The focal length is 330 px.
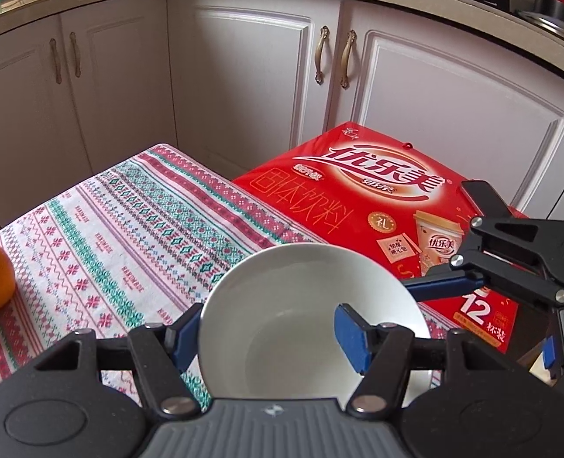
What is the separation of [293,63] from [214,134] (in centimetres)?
44.5

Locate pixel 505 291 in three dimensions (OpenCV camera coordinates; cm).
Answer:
(11.6, 3.2, 13.8)

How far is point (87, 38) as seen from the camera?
706 mm

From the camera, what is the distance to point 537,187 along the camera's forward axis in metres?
0.533

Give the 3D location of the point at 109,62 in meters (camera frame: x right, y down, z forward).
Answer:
(-0.534, -0.524, 0.814)

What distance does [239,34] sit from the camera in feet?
2.542

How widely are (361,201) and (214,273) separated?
9.20 inches

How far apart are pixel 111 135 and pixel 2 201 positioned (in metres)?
0.440

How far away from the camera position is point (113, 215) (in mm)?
376

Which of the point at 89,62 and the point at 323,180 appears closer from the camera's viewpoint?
the point at 323,180

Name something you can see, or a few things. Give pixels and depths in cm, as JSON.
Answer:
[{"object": "red box", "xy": [364, 202], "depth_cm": 44.8}, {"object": "white bowl", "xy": [299, 289], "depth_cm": 17.0}, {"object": "patterned table", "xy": [102, 223], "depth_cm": 36.3}]

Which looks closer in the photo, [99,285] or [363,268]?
[363,268]

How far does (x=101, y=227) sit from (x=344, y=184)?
0.340 m

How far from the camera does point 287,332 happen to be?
167mm

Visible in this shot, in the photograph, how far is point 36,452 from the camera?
3.4 centimetres

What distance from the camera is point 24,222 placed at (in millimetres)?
346

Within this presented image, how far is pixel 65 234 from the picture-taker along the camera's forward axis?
0.343m

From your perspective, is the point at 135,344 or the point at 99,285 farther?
the point at 99,285
